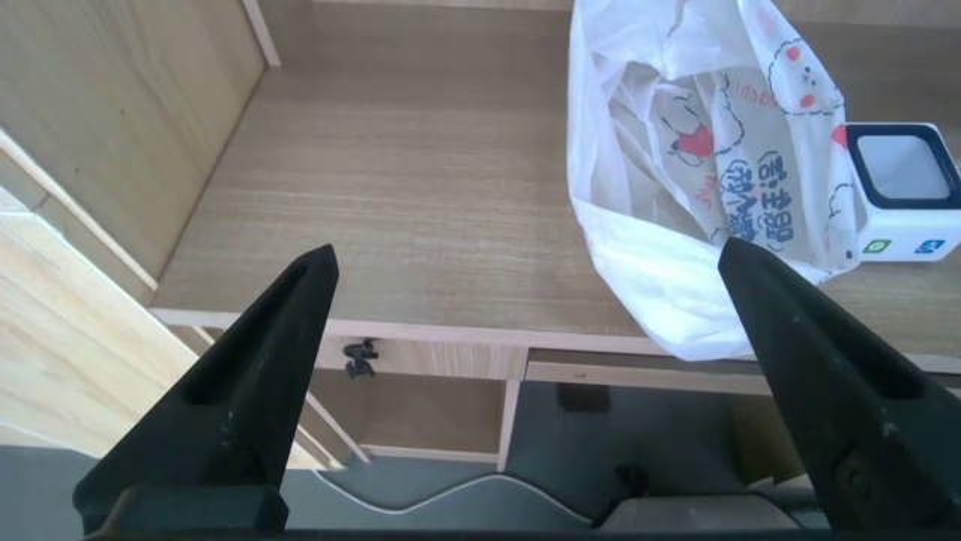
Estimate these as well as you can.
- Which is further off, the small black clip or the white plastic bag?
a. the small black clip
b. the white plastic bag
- b
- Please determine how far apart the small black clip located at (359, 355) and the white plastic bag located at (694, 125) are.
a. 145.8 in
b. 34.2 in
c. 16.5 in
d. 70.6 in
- c
